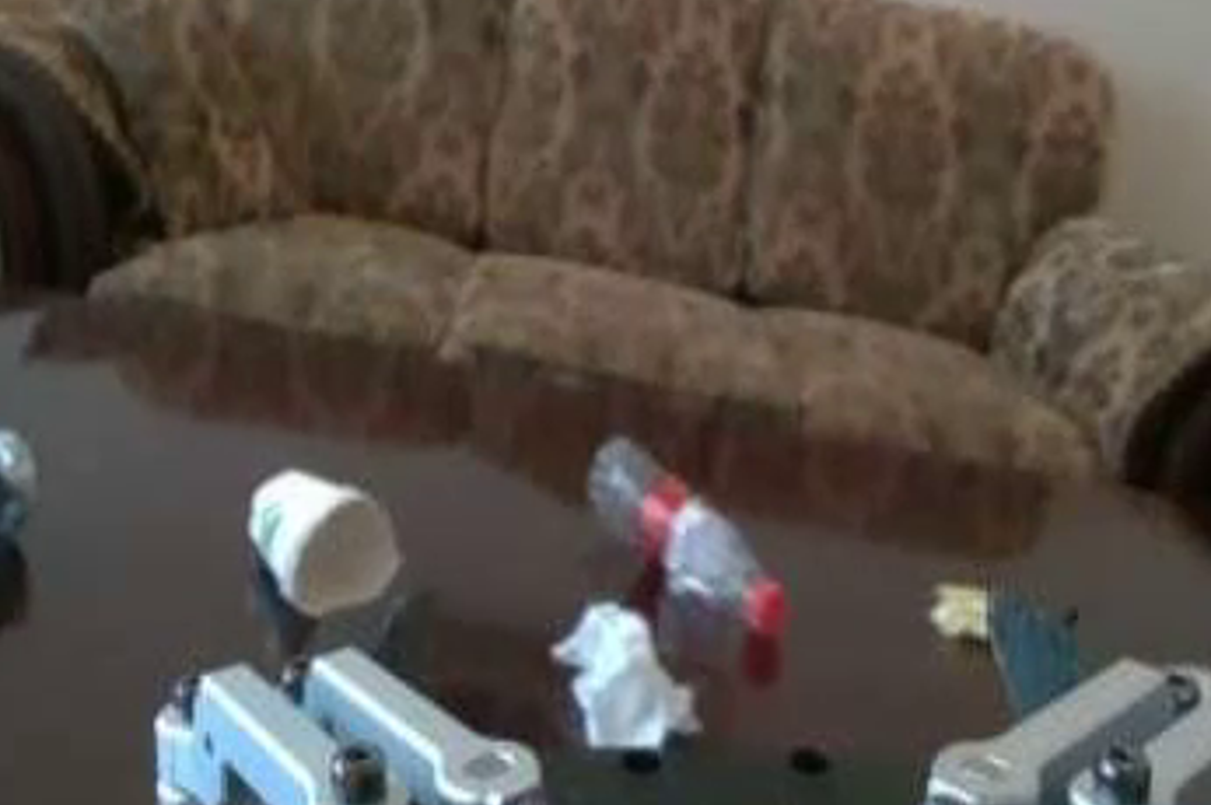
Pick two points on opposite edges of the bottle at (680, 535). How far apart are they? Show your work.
Actual span ≈ 19.9 cm
Edges: (597, 457), (778, 628)
Apparent span = √((778 - 597)² + (628 - 457)²) = 249 px
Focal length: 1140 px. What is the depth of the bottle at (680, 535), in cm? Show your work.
Depth = focal length · actual span / apparent span = 1140 · 19.9 / 249 = 91.1 cm
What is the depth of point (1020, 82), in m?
2.43
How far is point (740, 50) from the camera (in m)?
2.43
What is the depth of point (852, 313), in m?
2.39
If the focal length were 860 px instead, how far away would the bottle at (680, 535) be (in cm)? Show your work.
Depth = focal length · actual span / apparent span = 860 · 19.9 / 249 = 68.7 cm
